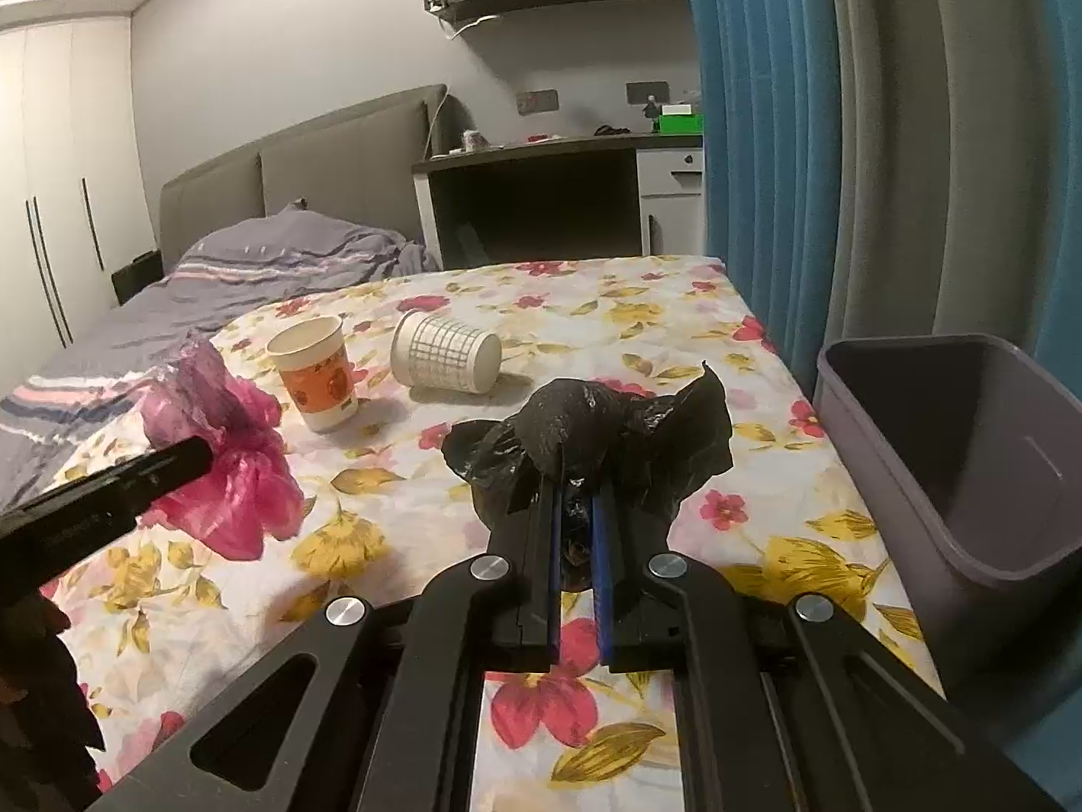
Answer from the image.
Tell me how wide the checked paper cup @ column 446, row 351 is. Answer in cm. 5.9 centimetres
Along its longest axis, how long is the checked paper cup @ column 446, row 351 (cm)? 9.3 centimetres
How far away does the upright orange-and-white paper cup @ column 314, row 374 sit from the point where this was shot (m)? 0.326 metres
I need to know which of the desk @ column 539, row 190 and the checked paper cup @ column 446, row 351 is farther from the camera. The desk
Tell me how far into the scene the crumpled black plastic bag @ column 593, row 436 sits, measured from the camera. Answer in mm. 123 millimetres
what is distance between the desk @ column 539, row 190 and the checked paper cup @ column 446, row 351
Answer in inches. 56.5 inches
